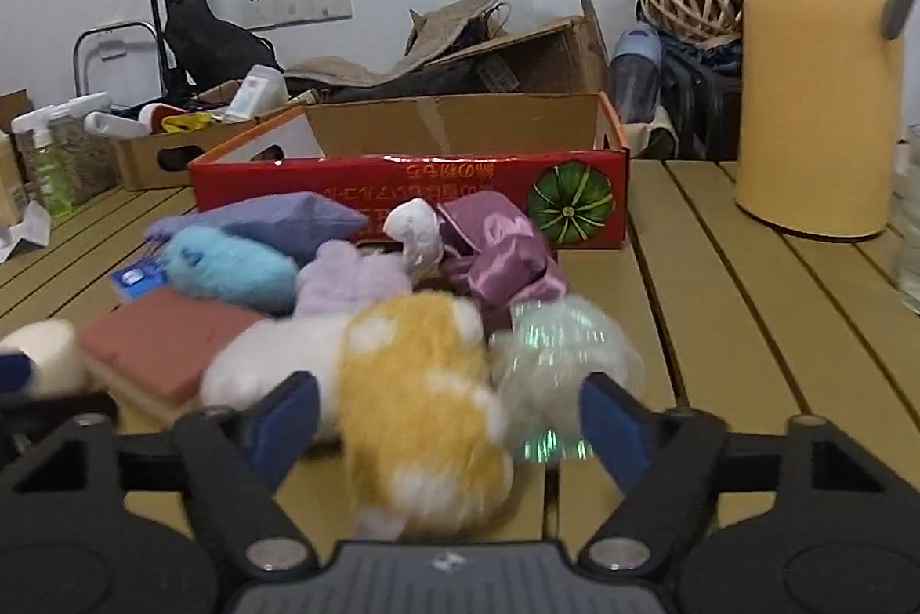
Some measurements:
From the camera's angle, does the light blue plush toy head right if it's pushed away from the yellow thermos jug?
no
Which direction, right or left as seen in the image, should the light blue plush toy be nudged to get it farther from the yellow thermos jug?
left
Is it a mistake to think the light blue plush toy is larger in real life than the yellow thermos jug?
yes
